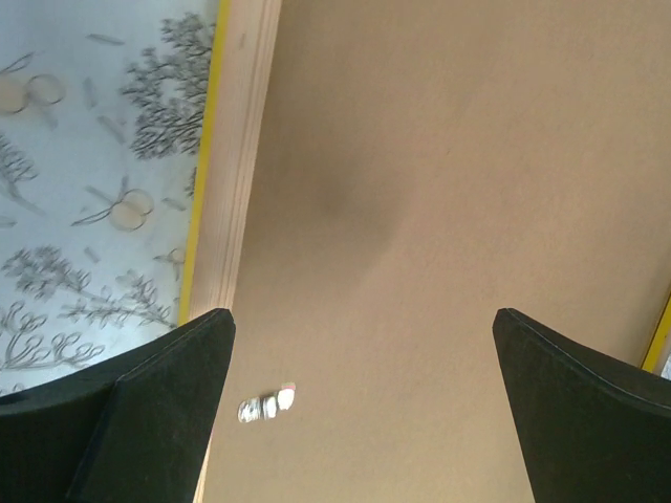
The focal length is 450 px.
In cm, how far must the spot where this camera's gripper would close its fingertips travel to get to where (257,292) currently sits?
5.7

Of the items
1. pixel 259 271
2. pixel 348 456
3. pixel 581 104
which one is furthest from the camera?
pixel 348 456

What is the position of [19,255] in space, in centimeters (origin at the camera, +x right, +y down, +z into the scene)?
(-10.1, 0.1, 15.3)

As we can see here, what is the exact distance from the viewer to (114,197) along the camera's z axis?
0.158 m

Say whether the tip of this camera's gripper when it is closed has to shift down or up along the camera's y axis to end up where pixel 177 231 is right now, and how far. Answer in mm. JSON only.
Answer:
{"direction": "up", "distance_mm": 28}

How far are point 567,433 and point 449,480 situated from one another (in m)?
0.217

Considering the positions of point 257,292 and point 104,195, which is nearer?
point 104,195

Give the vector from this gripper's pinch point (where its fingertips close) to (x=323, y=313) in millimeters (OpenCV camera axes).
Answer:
(-15, 8, 56)

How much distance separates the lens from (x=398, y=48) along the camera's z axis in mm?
177

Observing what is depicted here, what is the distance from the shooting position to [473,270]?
0.230 m

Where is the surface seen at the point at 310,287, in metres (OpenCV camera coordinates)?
(-0.010, 0.016, 0.197)

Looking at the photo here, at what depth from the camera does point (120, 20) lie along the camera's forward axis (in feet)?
0.471

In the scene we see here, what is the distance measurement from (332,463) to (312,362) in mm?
66

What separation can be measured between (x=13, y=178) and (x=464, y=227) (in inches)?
7.05

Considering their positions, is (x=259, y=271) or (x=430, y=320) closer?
(x=259, y=271)

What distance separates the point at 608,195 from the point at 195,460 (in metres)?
0.249

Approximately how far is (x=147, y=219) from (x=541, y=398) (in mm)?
138

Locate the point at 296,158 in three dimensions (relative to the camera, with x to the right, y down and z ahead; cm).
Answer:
(-1.5, -3.6, 17.6)

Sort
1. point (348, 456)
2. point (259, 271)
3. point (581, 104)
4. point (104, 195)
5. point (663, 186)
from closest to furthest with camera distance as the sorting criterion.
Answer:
point (104, 195) < point (259, 271) < point (581, 104) < point (348, 456) < point (663, 186)

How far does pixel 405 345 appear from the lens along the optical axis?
230 mm

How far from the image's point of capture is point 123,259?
0.165 meters

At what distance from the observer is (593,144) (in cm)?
23.1

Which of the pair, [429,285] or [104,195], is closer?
[104,195]

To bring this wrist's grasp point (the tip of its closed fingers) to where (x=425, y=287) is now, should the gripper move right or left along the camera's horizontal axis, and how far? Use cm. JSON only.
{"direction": "right", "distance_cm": 3.5}

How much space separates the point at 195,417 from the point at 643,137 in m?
0.270

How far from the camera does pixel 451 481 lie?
279mm

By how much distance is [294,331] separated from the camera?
0.662 feet
